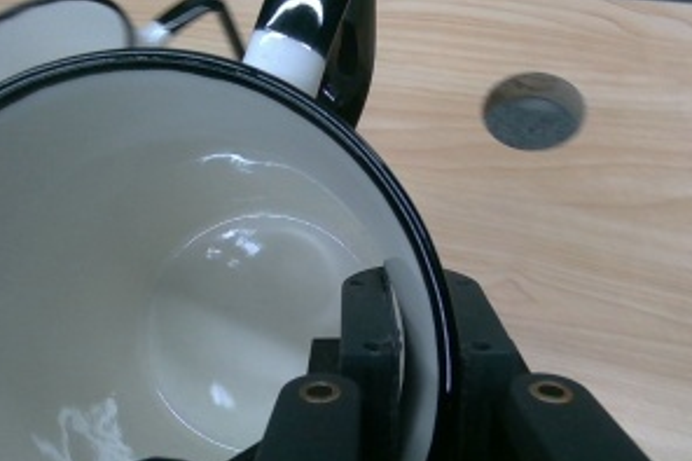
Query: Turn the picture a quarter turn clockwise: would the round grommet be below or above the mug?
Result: below
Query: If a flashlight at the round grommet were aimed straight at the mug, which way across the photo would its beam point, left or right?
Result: left
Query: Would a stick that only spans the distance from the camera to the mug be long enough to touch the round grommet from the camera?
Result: no
